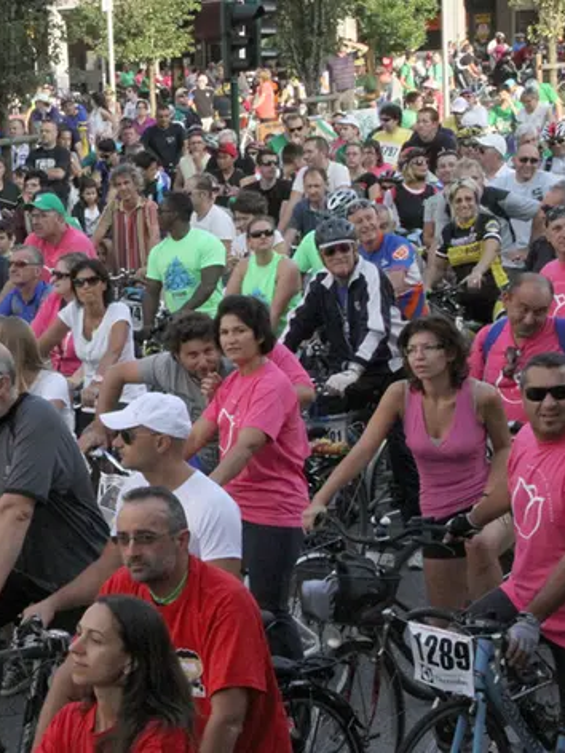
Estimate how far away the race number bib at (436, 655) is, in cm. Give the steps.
Edge pixels: (408, 622), (472, 697)
Actual size ≈ 31.4 cm
Apparent size = √((472 − 408)² + (697 − 622)²) = 99 px
Focal length ≈ 1960 px
Depth = focal length × actual size ÷ apparent size = 1960 × 31.4 ÷ 99 = 621.7 cm
